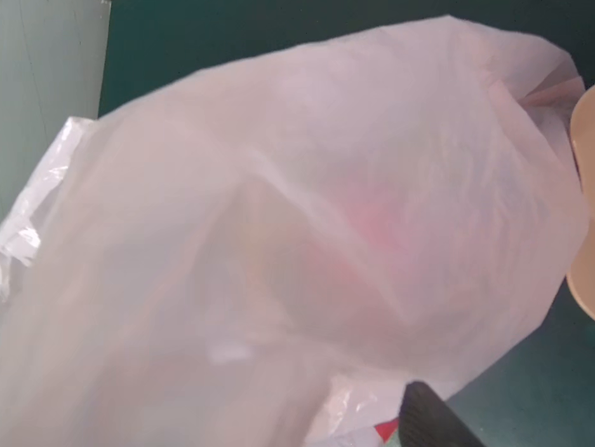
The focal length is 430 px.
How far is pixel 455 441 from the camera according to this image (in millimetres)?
88

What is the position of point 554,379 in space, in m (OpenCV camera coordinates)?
(0.173, 0.097, 0.339)

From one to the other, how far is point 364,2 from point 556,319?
1.010 ft

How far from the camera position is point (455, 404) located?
37.8 cm

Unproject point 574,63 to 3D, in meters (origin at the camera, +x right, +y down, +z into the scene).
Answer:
(0.196, -0.110, 0.326)

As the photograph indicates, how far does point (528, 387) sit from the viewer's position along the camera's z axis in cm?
34.7

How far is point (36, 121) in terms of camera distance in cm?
67.8

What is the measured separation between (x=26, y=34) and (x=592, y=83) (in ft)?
2.525

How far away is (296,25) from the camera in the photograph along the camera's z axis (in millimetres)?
480

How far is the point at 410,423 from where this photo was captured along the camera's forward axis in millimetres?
95

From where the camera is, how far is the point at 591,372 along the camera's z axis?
327mm

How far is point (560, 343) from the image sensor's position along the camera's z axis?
0.337 metres

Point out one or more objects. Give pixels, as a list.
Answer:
- bag (275,226)
